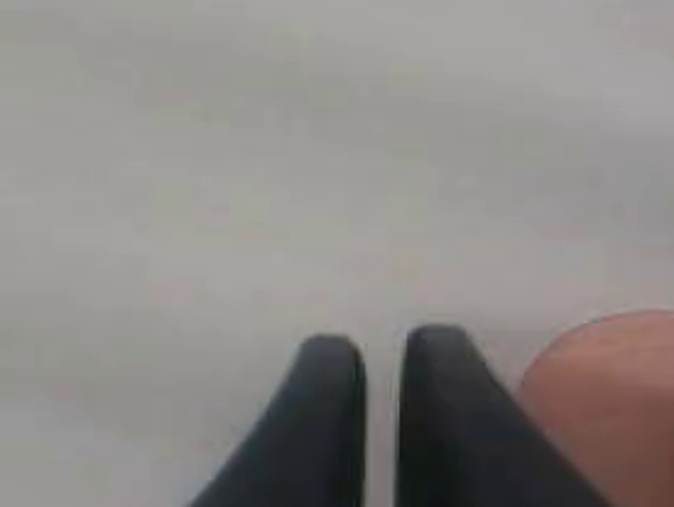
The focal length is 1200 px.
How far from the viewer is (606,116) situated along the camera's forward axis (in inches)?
20.94

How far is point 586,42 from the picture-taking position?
0.587m

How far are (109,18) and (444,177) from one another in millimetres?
176

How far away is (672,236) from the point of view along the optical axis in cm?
46.6

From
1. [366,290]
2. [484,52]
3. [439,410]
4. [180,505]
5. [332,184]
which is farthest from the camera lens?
[484,52]

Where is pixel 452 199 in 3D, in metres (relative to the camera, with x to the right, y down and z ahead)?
(0.045, -0.021, 0.466)

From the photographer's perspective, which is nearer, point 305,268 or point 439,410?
point 439,410

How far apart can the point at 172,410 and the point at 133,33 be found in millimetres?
226

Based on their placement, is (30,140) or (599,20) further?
(599,20)

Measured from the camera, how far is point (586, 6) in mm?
619

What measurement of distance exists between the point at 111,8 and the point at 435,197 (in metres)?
0.187

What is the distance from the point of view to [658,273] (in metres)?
0.447

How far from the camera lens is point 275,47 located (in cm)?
54.1

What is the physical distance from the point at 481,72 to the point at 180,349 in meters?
0.231

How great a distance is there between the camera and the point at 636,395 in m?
0.371

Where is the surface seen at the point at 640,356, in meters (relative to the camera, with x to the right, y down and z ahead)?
(0.096, 0.032, 0.383)

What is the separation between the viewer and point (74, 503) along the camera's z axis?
335 millimetres

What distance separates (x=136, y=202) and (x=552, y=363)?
160mm

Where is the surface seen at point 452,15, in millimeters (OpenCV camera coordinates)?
(57, -118, 589)

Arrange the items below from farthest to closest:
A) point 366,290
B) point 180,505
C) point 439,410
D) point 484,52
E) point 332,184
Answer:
point 484,52
point 332,184
point 366,290
point 180,505
point 439,410

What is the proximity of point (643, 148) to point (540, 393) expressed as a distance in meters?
0.178

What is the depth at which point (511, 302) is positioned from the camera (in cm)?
42.3

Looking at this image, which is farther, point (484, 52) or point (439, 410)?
point (484, 52)
